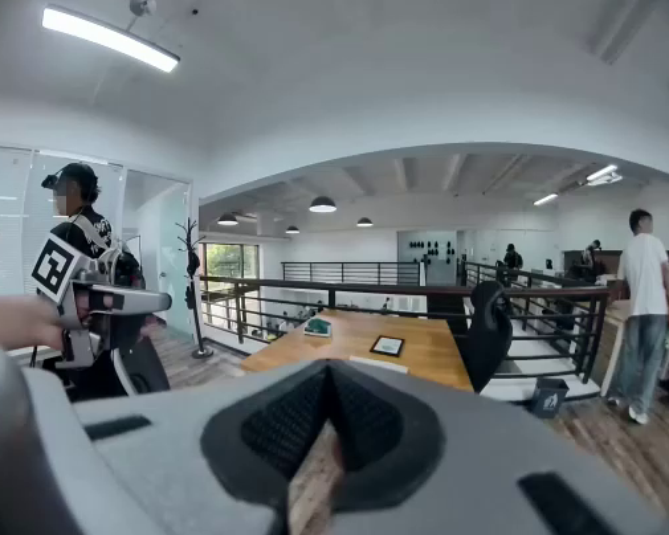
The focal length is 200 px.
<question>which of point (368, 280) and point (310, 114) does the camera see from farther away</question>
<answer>Point (368, 280)</answer>
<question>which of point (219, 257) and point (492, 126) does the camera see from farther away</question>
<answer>Point (219, 257)</answer>
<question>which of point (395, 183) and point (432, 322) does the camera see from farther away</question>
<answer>Point (395, 183)</answer>
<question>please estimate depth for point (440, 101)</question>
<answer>4.3 ft</answer>
